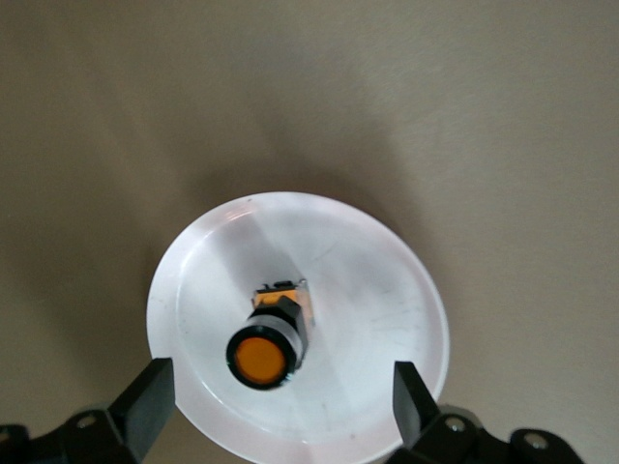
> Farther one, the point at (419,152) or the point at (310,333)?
The point at (310,333).
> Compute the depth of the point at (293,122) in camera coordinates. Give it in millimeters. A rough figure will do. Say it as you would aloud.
Two hundred sixteen millimetres.
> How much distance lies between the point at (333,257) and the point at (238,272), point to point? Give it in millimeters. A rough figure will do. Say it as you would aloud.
Sixty-one millimetres.
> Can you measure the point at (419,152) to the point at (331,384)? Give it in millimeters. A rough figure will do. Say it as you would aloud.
One hundred fifty-eight millimetres.
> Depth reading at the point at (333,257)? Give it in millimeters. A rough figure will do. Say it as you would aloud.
Two hundred twenty-eight millimetres.
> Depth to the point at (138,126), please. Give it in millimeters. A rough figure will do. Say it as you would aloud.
Two hundred thirty millimetres.
